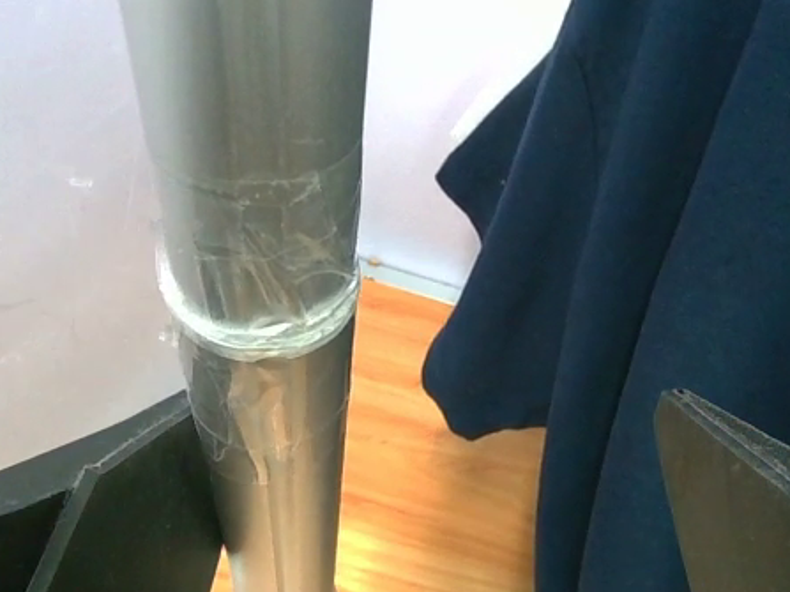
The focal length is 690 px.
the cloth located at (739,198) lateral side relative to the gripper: right
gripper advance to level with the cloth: 7.5 cm
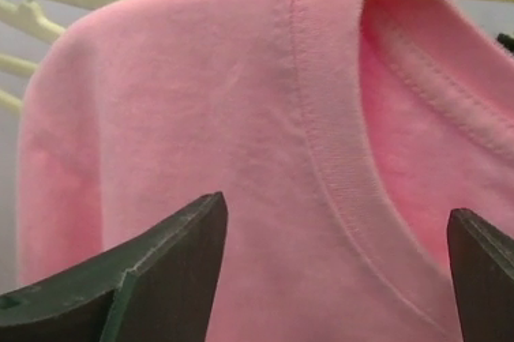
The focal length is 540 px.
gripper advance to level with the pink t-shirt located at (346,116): 1.1 cm
